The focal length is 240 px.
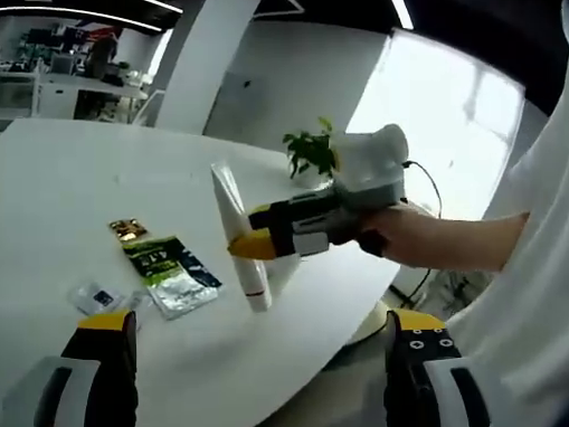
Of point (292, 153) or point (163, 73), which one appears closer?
point (292, 153)

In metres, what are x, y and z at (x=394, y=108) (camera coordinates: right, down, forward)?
(1.243, -1.137, 2.251)

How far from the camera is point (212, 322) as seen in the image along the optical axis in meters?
0.305

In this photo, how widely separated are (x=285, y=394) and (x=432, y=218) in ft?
0.912

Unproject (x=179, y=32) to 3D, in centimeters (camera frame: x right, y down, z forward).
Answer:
(-125.0, -225.5, 209.3)

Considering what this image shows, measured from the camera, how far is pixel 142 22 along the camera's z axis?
3.601 m

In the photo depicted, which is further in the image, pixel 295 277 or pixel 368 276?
pixel 368 276

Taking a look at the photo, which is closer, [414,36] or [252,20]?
[414,36]

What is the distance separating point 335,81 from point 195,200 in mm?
2644

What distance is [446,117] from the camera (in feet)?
6.275

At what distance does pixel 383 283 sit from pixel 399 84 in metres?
2.458

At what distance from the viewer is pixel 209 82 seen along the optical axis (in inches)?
102.89

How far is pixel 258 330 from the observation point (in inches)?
13.02

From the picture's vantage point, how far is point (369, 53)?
2.235 meters

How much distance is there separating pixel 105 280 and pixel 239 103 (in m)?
3.585

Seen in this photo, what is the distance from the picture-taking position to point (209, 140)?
1228mm

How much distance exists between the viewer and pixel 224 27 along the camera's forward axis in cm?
220.4
